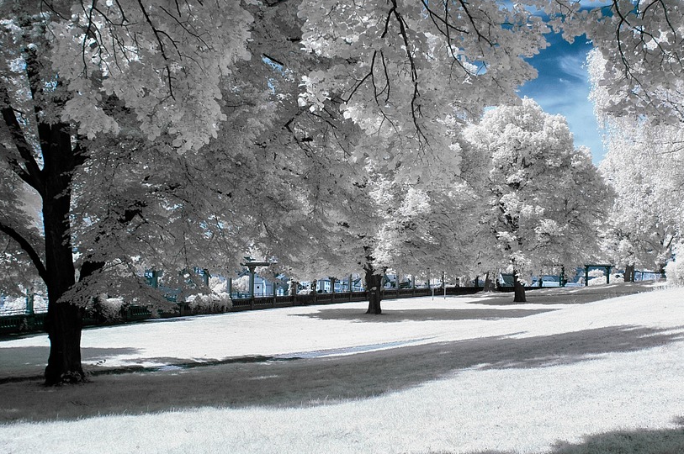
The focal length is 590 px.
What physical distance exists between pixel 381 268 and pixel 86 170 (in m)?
23.4

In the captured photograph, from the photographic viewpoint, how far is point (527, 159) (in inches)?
1563

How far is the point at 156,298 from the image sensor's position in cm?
1303

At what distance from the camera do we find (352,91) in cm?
685

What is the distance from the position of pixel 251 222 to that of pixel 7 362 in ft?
37.2

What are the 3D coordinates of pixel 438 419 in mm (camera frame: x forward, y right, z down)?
(7652, 1276, 2534)

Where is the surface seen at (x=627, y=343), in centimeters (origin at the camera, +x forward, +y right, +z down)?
(1230, 611, 249)

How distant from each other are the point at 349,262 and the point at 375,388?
21.4 metres

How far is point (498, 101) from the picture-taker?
6857 mm

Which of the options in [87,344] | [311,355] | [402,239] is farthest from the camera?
[402,239]

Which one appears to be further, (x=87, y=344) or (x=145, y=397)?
(x=87, y=344)

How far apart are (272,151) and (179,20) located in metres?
6.63

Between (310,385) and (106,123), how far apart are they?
25.3ft

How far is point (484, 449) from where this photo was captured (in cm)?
588

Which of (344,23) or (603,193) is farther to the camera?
(603,193)

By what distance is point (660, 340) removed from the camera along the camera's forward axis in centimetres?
1185

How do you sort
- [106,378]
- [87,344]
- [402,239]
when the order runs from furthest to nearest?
1. [402,239]
2. [87,344]
3. [106,378]

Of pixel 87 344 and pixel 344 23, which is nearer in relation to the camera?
pixel 344 23

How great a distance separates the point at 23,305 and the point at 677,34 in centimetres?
3592

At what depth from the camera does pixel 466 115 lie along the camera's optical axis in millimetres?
8095

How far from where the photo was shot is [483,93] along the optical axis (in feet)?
22.0

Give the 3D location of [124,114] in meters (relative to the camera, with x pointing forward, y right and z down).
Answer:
(12.17, -4.39, -2.27)

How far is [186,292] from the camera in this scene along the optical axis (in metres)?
13.8
